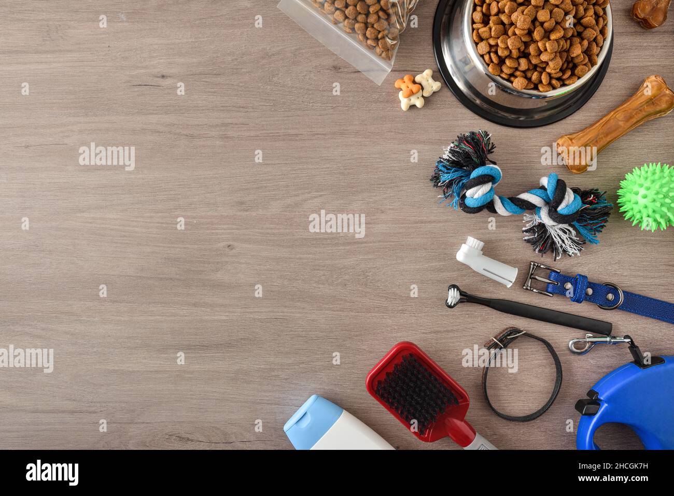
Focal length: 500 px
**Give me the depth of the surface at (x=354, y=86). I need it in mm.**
Estimated at 537 mm.

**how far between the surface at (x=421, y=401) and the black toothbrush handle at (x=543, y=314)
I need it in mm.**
Somewhere around 160 mm.

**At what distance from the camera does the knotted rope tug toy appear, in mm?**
Depth: 502 mm.

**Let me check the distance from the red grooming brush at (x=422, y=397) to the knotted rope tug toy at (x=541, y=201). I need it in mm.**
Around 234 mm.

